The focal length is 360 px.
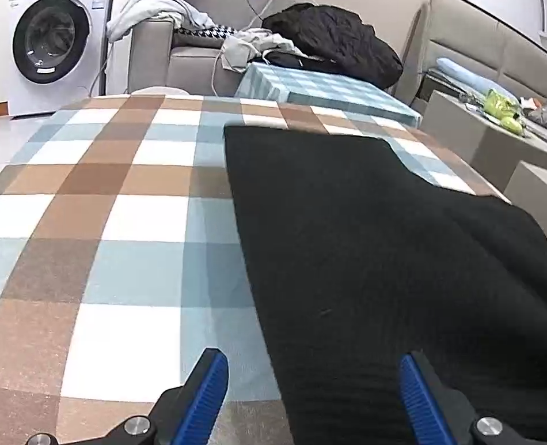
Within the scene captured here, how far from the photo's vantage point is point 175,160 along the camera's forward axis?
43.2 centimetres

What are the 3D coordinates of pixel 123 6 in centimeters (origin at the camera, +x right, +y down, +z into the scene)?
(-105.7, -151.5, 197.0)

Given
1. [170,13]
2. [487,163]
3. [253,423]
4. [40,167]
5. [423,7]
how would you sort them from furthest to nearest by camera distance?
1. [423,7]
2. [170,13]
3. [487,163]
4. [40,167]
5. [253,423]

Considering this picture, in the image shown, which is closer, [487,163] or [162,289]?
[162,289]

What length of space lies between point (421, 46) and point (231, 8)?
6.267 ft

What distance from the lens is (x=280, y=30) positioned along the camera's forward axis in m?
2.335

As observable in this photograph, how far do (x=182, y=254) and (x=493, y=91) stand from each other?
1482mm

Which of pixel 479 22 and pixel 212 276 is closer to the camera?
pixel 212 276

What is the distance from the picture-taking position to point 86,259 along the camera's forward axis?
0.263 meters

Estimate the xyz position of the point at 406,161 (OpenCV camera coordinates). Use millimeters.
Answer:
(234, -114, 603)

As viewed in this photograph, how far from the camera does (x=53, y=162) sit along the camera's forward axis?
39.7 centimetres

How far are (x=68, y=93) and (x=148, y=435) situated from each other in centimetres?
263.4

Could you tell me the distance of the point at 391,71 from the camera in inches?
92.79

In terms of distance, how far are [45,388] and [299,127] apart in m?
0.567

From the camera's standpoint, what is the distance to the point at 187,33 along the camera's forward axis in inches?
84.59

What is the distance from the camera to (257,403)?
0.189m

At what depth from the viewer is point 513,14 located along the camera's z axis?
296.4 centimetres

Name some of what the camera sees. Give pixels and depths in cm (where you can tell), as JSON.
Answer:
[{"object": "washing machine", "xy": [59, 41], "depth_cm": 192.0}, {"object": "checked tablecloth", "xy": [93, 248], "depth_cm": 27.5}, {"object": "black ribbed garment", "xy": [381, 271]}]
